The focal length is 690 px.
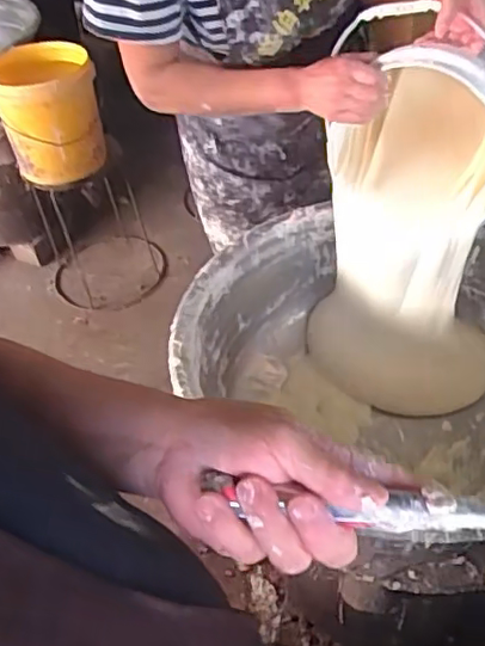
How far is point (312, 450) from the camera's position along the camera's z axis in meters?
0.316

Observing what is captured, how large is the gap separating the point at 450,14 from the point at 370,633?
0.917 meters

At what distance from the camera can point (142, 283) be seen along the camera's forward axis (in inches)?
83.52

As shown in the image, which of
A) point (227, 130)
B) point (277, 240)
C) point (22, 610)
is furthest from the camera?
point (227, 130)

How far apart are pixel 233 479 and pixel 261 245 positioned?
741 millimetres

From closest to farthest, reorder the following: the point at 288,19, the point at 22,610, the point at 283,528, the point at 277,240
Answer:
the point at 22,610, the point at 283,528, the point at 288,19, the point at 277,240

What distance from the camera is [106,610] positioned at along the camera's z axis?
0.263 metres

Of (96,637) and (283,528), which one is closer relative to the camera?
(96,637)

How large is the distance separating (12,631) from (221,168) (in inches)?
41.12

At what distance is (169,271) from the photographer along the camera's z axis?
210.2 cm

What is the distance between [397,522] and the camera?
1.079ft

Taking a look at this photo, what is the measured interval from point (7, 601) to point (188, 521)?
4.34 inches

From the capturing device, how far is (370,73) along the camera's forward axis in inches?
34.50

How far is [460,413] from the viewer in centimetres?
98.5

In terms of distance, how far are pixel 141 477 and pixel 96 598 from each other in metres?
0.082

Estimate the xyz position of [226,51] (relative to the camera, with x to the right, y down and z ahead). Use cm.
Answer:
(-2.2, -36.5, 96.7)

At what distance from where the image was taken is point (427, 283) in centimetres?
101.0

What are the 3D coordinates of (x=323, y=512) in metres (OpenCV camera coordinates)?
(0.038, 0.089, 0.313)

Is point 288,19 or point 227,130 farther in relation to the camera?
point 227,130

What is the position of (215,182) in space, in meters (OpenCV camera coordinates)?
(-0.047, -0.242, 1.222)

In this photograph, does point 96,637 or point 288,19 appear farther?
point 288,19

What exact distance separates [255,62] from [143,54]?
0.151m

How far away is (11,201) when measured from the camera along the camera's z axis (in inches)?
79.82
